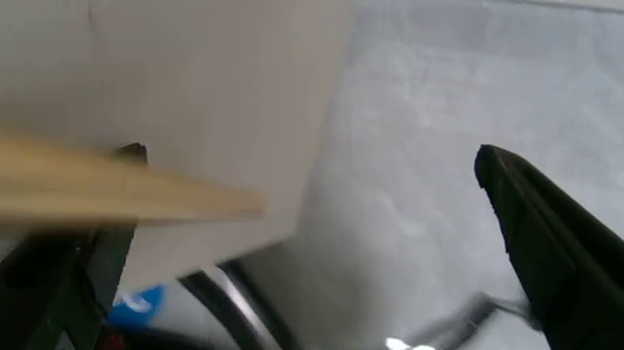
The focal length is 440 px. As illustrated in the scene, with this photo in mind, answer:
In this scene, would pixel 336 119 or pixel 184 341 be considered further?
pixel 336 119

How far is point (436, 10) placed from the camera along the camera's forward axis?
758mm

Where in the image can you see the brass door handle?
[52, 181]

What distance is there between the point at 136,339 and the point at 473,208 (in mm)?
532

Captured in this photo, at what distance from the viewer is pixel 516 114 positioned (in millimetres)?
735

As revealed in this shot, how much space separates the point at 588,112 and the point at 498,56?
16.5 centimetres

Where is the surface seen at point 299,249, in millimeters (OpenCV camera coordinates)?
(-22, 124, 743)

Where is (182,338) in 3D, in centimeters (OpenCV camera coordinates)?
(-15.2, 19.1, 50.8)

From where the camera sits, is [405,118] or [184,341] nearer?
[184,341]

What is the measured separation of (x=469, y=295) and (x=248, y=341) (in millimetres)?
392

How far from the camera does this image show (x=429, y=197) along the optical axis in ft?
2.404

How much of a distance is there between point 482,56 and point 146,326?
653 millimetres

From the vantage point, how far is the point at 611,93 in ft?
2.395

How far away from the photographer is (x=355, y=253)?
0.735m

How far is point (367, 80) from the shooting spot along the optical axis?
75.7cm

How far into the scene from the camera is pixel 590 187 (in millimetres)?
720

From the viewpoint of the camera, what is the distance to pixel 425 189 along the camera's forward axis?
2.410 feet
